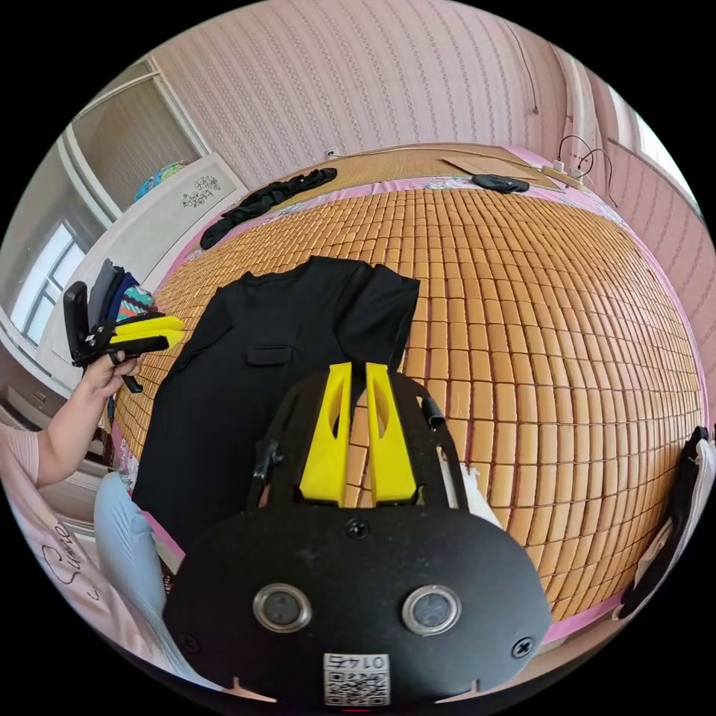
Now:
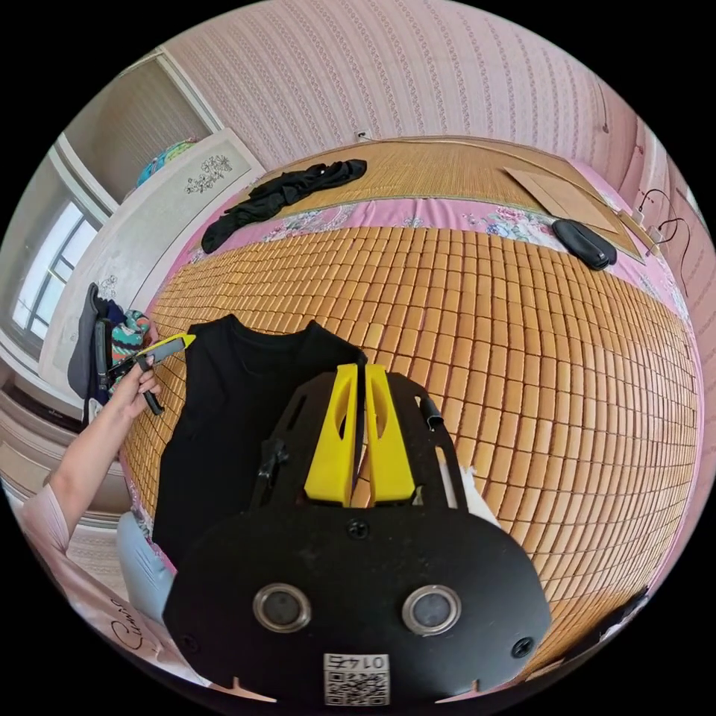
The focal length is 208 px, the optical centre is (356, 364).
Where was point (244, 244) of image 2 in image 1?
[241, 233]
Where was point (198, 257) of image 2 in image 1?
[197, 255]
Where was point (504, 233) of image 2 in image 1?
[435, 187]
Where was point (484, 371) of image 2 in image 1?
[424, 237]
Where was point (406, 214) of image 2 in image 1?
[367, 190]
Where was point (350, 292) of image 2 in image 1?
[332, 228]
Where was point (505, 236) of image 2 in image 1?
[435, 188]
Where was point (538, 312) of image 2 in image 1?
[458, 213]
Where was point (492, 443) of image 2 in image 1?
[440, 263]
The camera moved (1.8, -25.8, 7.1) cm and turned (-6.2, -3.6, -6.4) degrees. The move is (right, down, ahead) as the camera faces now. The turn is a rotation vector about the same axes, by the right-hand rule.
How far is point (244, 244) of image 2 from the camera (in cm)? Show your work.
Same point in image 1: (241, 233)
Lens distortion: too large to triangulate
Depth by eye ≈ 56.7 cm
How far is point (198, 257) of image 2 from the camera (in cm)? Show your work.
Same point in image 1: (197, 255)
Lens distortion: too large to triangulate
Depth by eye ≈ 71.0 cm
